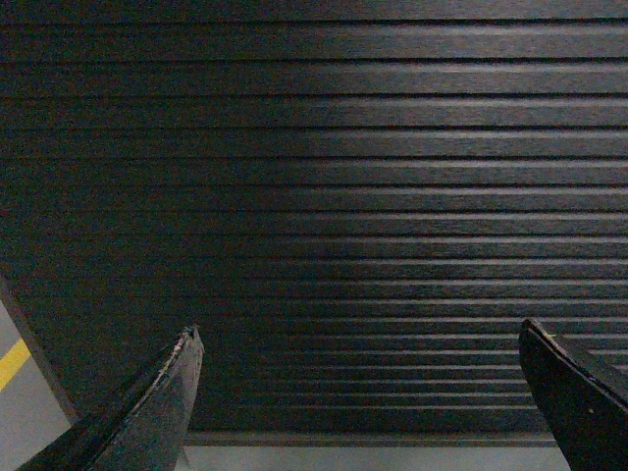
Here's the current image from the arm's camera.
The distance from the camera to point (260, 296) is 36.9 cm.
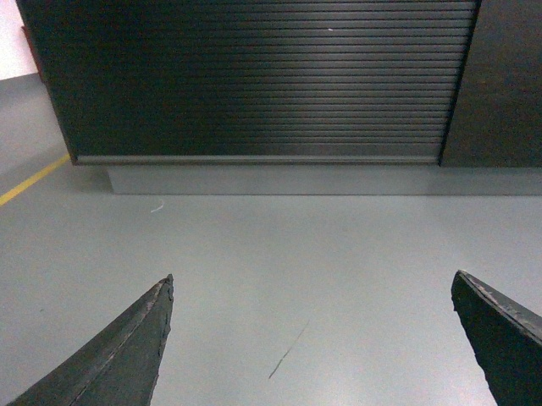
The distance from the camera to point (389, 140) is 116.3 cm.
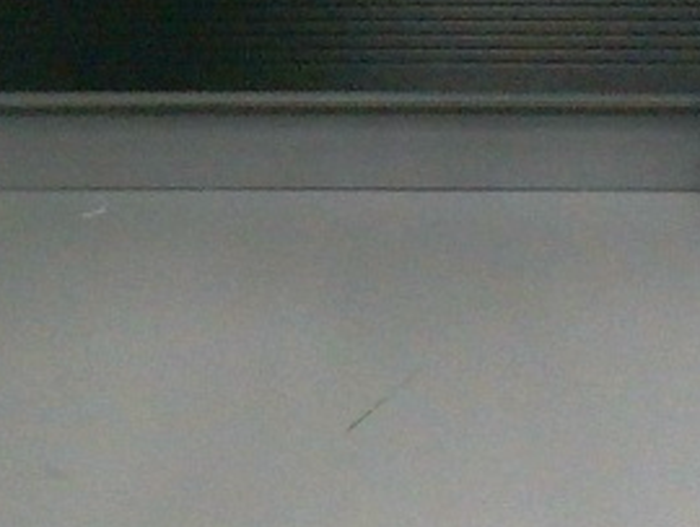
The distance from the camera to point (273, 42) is 168.4 cm.
